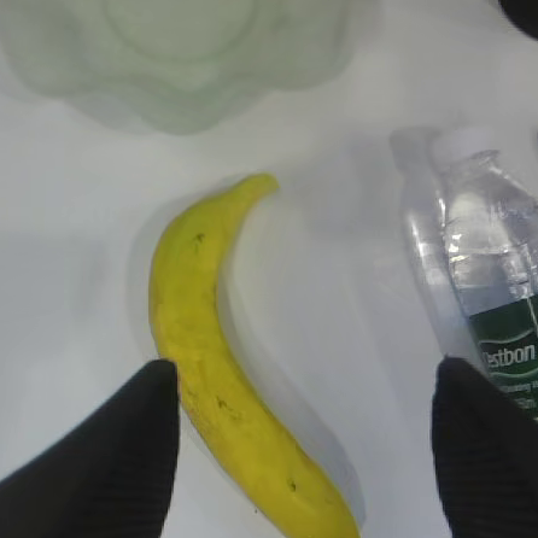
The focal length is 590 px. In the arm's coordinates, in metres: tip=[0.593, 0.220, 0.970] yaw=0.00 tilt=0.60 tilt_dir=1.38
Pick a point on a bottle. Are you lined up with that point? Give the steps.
Bottle: pixel (526, 326)
Spot straight below the gripper: (257, 388)
Offset right in the picture ≈ 0.123 m
Offset up in the picture ≈ 0.030 m
Picture right, in the arm's axes = (cos(yaw), sin(yaw)) = (cos(0.00), sin(0.00)) = (1.000, 0.000)
Picture up, in the arm's axes = (-sin(yaw), cos(yaw)) = (0.000, 1.000)
Move = offset right × picture right + offset up × picture up = 0.123 × (1.000, 0.000) + 0.030 × (0.000, 1.000) = (0.123, 0.030) m
Target = tip + move = (0.593, 0.220) + (0.123, 0.030) = (0.716, 0.250) m
Distance to move = √(0.123² + 0.030²) = 0.127 m
Lined up (within 0.02 m)? 0.127 ≥ 0.02, so no
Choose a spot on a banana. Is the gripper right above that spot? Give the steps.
Banana: pixel (212, 349)
Spot straight below the gripper: (257, 388)
Offset right in the picture ≈ -0.022 m
Offset up in the picture ≈ 0.018 m
Picture right, in the arm's axes = (cos(yaw), sin(yaw)) = (cos(0.00), sin(0.00)) = (1.000, 0.000)
Picture up, in the arm's axes = (-sin(yaw), cos(yaw)) = (0.000, 1.000)
Move = offset right × picture right + offset up × picture up = -0.022 × (1.000, 0.000) + 0.018 × (0.000, 1.000) = (-0.022, 0.018) m
Target = tip + move = (0.593, 0.220) + (-0.022, 0.018) = (0.571, 0.238) m
Distance to move = √((-0.022)² + 0.018²) = 0.028 m
Lined up (within 0.02 m)? 0.028 ≥ 0.02, so no
